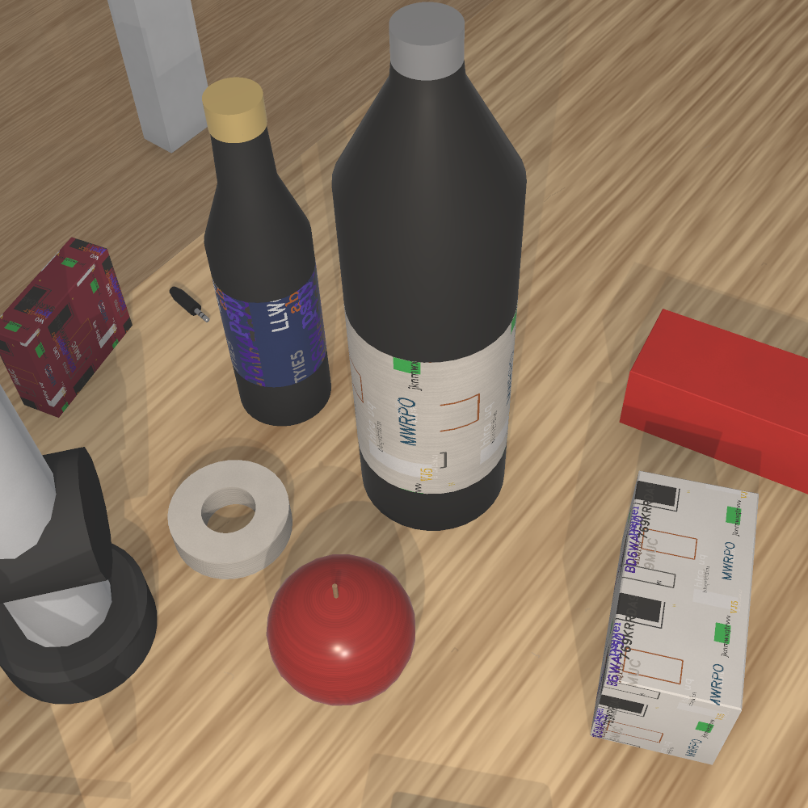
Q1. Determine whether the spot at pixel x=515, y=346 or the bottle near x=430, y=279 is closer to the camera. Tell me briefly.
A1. the bottle near x=430, y=279

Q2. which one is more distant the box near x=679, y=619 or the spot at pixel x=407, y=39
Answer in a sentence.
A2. The more distant is the box near x=679, y=619.

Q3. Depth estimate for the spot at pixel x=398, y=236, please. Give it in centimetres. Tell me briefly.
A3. Maybe 47.2 centimeters.

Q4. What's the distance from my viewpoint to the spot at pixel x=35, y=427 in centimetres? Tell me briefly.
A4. Roughly 71.1 centimeters.

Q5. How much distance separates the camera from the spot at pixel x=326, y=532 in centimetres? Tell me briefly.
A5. 65.6 centimeters.

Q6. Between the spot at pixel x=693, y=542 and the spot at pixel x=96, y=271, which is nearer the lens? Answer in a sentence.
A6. The closer one is the spot at pixel x=693, y=542.

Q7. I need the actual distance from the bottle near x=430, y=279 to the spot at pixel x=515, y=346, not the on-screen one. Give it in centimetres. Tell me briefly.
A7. Somewhere around 26.2 centimeters.

